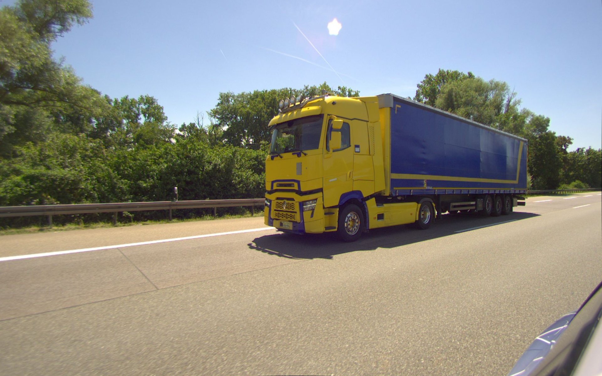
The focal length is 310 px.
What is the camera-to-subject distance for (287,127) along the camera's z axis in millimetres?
9238

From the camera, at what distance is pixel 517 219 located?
13.4m

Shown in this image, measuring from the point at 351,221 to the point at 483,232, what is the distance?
4696mm

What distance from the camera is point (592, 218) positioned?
1386 centimetres

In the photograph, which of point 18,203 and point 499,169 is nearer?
point 18,203

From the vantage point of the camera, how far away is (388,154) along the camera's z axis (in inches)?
368

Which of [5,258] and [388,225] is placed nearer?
[5,258]

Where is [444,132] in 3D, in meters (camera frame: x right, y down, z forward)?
(5.40, -1.84, 11.36)

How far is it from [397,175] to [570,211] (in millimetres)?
14405

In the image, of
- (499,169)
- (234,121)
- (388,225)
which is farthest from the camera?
(234,121)

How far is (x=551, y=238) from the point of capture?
8.56 m

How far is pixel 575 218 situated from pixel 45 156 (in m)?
22.7

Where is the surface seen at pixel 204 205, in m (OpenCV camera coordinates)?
(-4.05, 0.88, 13.63)

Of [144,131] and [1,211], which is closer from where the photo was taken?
[1,211]

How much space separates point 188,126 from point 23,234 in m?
72.6

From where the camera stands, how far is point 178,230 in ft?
33.4

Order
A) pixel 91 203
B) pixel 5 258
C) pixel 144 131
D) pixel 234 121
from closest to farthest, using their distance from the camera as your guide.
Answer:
pixel 5 258
pixel 91 203
pixel 234 121
pixel 144 131

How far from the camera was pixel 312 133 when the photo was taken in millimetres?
10186

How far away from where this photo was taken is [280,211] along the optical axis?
9.23m

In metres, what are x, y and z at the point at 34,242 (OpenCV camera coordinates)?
(-6.80, 1.45, 8.05)

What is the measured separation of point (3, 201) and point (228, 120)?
59197 millimetres

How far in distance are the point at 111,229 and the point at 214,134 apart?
221ft

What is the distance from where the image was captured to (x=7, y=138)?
15.6 metres
